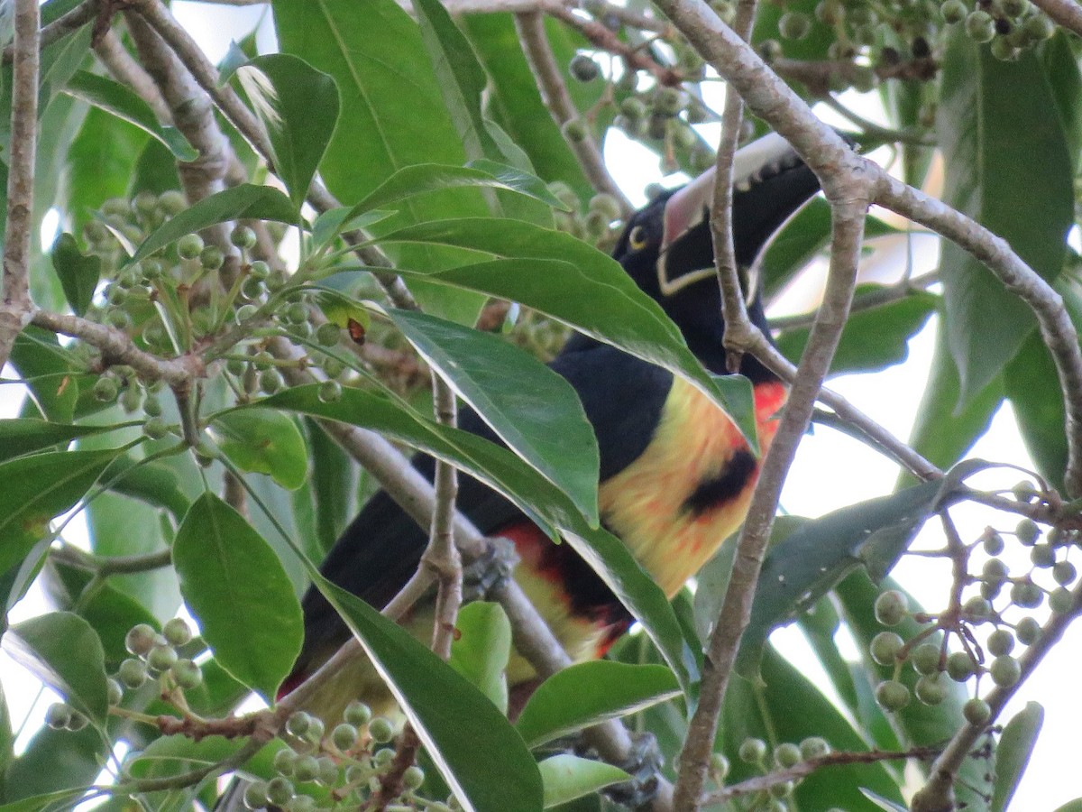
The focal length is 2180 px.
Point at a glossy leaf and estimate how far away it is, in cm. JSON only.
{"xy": [985, 193], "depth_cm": 77.8}
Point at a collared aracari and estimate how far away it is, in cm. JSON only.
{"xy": [633, 429], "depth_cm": 89.7}
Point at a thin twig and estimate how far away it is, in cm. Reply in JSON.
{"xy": [563, 103], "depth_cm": 94.9}
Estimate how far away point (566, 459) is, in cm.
55.5
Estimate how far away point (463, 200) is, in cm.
70.1
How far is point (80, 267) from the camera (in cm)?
61.2
